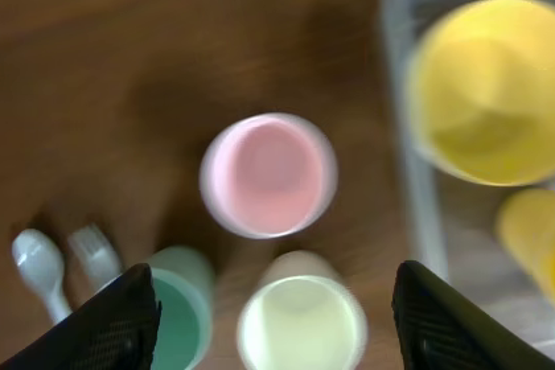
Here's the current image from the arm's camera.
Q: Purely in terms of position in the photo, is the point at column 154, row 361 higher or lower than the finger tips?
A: The point at column 154, row 361 is lower in the photo.
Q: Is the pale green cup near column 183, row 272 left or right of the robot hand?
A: Looks like left.
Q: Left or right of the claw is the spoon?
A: Hmm, left.
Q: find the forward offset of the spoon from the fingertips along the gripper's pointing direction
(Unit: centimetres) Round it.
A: 20 cm more.
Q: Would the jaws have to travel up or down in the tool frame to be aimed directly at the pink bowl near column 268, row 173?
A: For pointing at the pink bowl near column 268, row 173, the required vertical shift in the gripper's frame is down.
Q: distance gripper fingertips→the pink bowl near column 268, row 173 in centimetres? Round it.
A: roughly 25 cm
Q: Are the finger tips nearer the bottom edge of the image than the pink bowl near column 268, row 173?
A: Yes.
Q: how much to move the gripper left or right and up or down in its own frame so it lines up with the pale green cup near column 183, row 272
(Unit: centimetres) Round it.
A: The gripper should go 6 cm left and 14 cm down.
